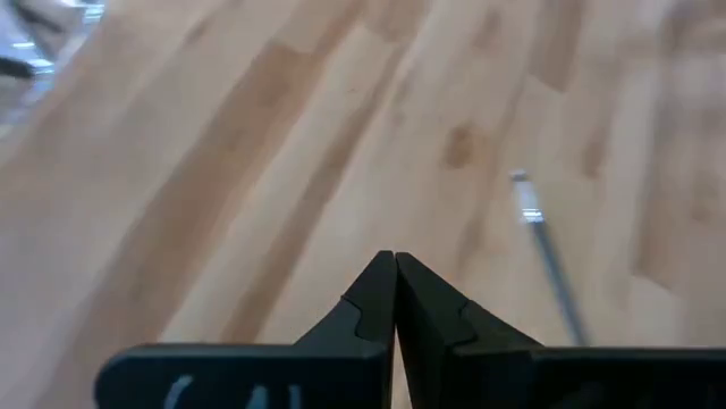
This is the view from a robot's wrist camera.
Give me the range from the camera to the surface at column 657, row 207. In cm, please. 29.0
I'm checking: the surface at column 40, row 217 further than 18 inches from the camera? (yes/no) no
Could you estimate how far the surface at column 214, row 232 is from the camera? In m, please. 0.205
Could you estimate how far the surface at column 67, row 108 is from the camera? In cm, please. 20.6
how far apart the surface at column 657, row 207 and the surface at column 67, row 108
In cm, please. 41.5
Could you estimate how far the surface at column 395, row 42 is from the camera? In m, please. 0.276
